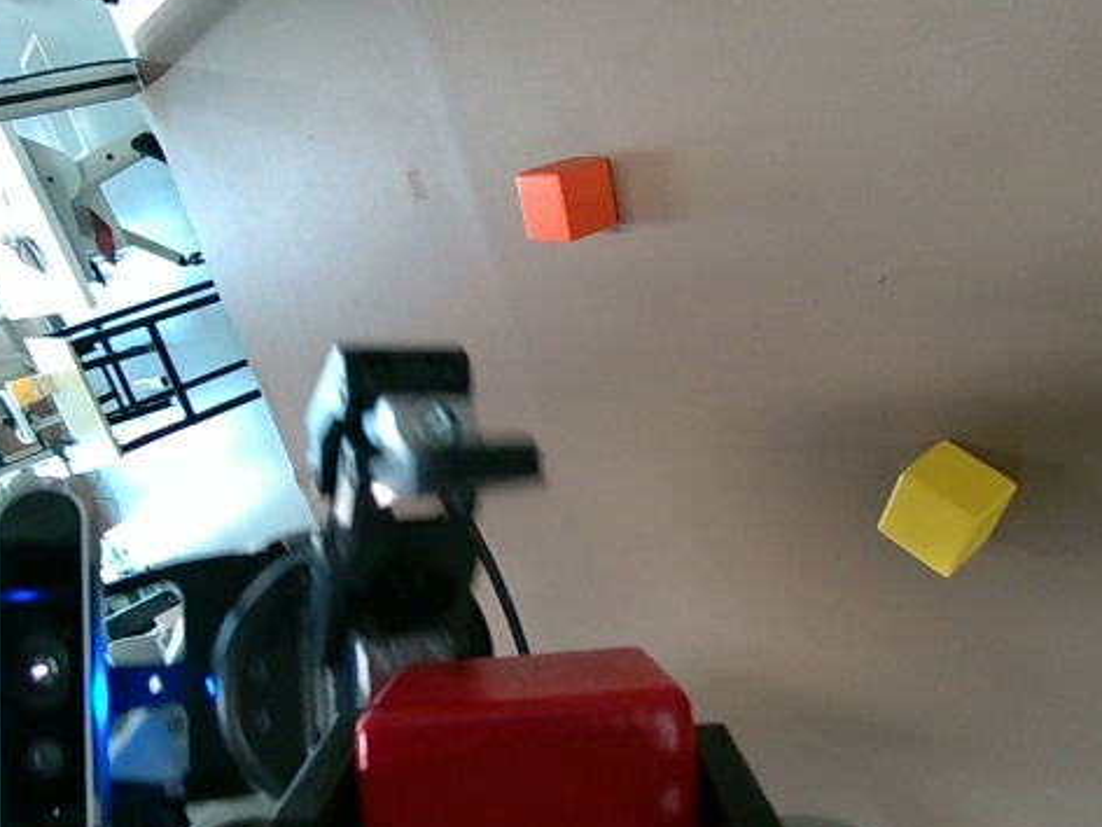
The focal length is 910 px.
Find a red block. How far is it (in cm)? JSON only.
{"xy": [528, 793], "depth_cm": 13.3}
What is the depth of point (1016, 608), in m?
0.55
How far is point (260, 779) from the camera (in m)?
0.25
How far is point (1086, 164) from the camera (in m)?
0.42
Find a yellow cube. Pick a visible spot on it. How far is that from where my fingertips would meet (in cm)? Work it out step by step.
Where the fingertips would meet: pixel (544, 762), depth ≈ 16.4 cm
Yellow cube: pixel (951, 505), depth ≈ 50.1 cm
Ahead = object depth − fingertip depth = 50.1 − 16.4 = 33.7 cm
Right of the fingertips ≈ 20.4 cm
Down from the fingertips ≈ -2.0 cm
Straight-line distance = √(ahead² + right² + down²) = √(33.7² + 20.4² + (-2.0)²) = 39.4 cm
